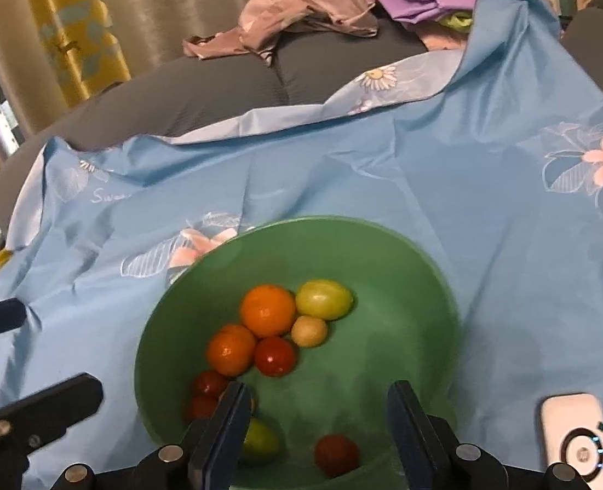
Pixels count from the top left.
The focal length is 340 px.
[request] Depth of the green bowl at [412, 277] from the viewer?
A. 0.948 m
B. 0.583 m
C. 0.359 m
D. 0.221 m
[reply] D. 0.221 m
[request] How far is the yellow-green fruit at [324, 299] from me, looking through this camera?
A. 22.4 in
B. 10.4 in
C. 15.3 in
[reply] B. 10.4 in
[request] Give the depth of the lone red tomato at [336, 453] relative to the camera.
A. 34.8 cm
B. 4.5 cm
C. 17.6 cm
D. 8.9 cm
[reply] C. 17.6 cm
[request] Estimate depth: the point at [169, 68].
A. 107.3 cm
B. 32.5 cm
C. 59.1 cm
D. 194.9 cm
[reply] C. 59.1 cm
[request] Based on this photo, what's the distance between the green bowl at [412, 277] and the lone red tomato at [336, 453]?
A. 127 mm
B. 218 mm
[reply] A. 127 mm
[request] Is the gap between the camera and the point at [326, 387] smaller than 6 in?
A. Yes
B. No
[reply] B. No
